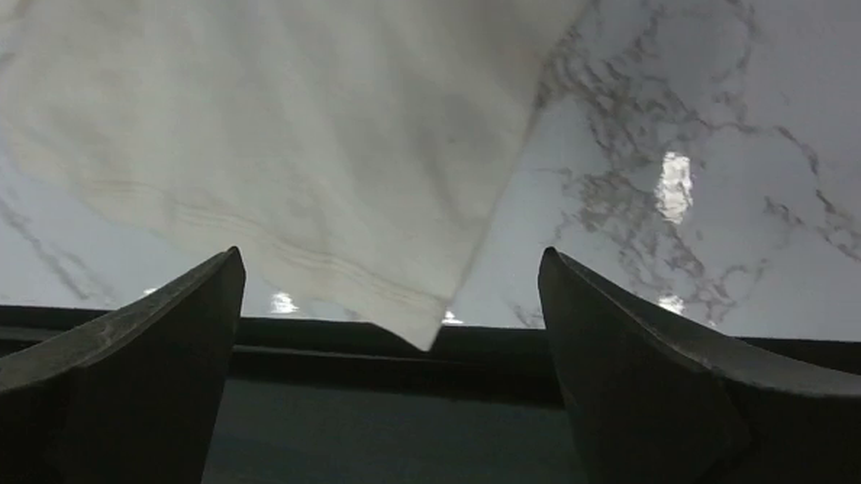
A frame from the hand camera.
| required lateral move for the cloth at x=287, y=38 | left |
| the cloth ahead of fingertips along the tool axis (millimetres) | 67 |
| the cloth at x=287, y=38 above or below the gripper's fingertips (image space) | above |
